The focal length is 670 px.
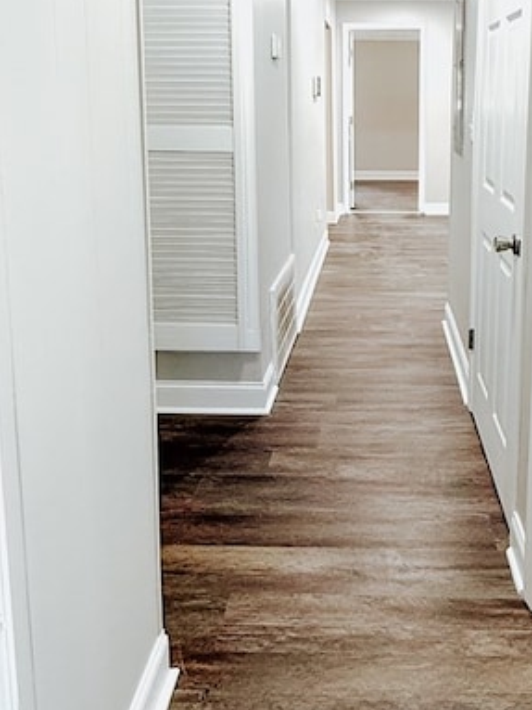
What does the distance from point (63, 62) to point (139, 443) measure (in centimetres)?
83

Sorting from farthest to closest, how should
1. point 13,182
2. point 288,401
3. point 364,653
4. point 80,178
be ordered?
point 288,401 > point 364,653 > point 80,178 > point 13,182

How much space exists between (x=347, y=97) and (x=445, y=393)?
5.03 m

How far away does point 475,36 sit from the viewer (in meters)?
2.63

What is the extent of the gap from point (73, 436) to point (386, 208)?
690 centimetres

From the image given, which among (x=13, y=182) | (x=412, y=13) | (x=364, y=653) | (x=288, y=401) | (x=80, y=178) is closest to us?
(x=13, y=182)

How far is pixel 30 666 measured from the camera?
1168 millimetres

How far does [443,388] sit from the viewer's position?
320cm

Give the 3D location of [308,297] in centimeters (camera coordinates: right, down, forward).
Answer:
(29, -40, 450)

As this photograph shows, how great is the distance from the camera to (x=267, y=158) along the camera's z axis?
9.69ft

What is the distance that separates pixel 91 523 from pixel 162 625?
1.99ft

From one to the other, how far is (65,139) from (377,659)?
1.43m

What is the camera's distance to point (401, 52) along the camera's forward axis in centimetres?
913

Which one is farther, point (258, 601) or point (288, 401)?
point (288, 401)

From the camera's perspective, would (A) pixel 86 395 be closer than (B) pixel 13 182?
No

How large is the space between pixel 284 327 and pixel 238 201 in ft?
2.92

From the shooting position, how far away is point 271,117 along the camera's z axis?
9.81ft

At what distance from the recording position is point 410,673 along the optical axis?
1.79m

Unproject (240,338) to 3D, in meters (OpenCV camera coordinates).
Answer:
(-0.09, -0.09, 2.94)

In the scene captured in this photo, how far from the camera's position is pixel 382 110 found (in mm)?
9581

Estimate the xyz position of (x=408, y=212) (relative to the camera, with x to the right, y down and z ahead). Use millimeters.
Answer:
(1609, -1609, 7356)

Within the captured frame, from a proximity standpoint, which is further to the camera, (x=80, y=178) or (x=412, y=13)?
(x=412, y=13)

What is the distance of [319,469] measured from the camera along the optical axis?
265 cm
